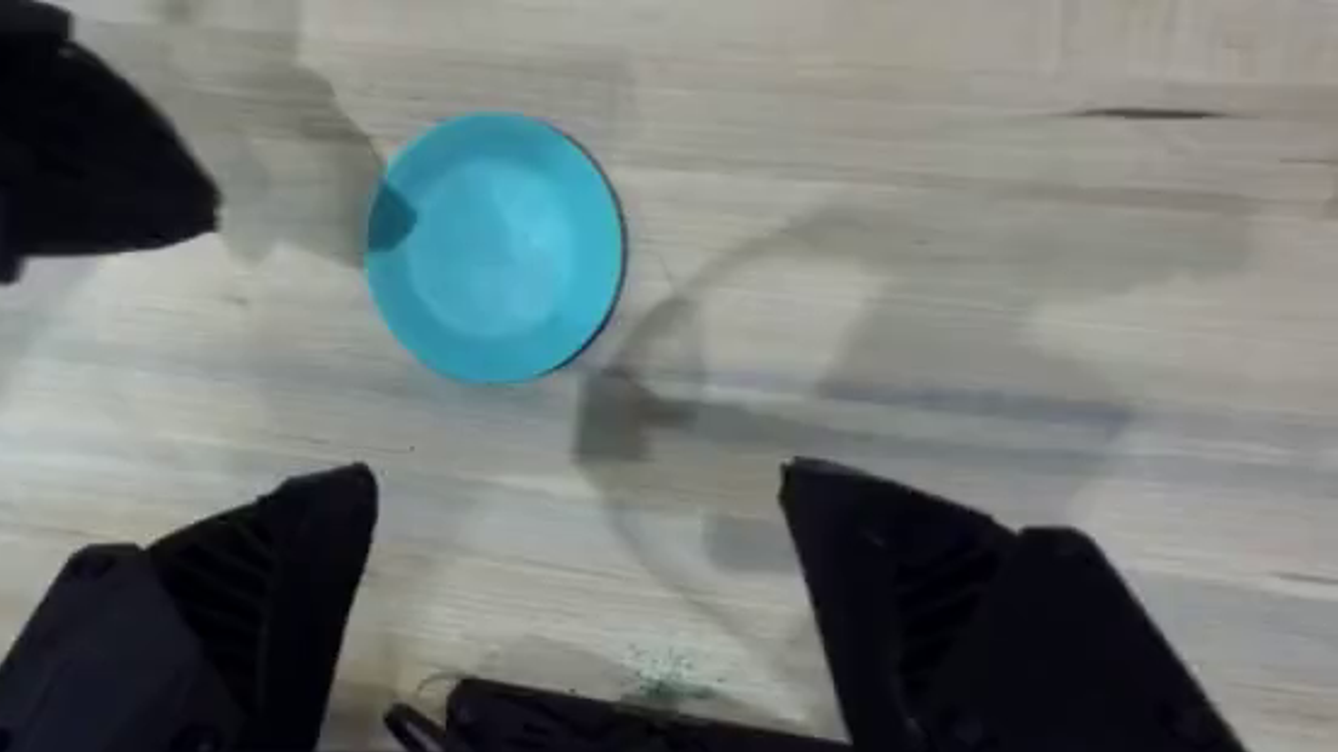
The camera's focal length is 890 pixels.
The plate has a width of 11.7 cm.
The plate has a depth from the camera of 38.5 cm.
